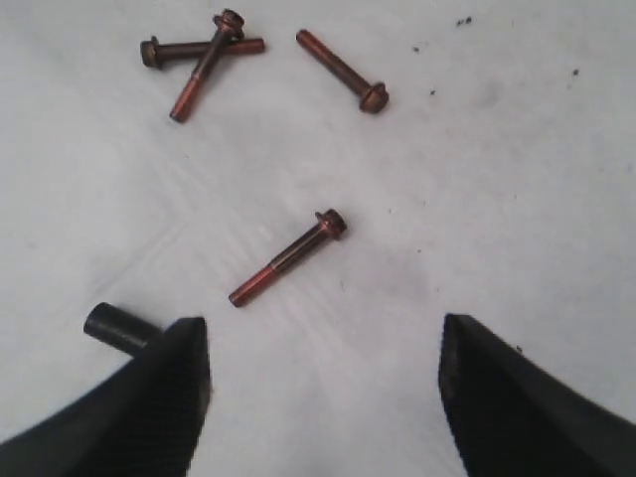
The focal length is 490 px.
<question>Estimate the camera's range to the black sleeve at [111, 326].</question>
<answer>0.243 m.</answer>
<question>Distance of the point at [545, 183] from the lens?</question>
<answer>0.283 m.</answer>
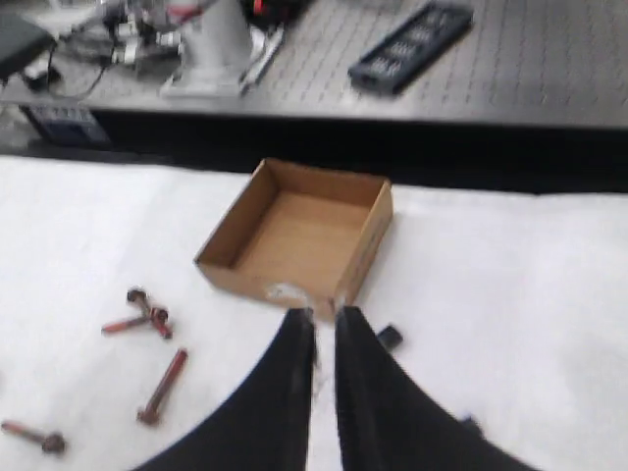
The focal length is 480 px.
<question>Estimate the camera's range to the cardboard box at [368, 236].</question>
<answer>0.454 m.</answer>
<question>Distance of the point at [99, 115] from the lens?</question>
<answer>0.688 m.</answer>
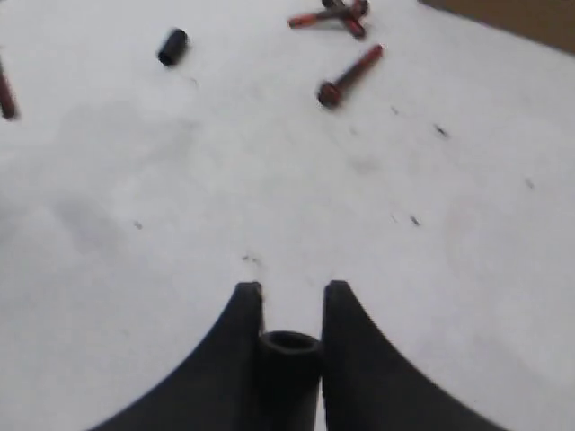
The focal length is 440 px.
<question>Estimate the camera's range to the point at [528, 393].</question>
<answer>0.206 m.</answer>
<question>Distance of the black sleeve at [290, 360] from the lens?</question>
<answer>0.106 m.</answer>
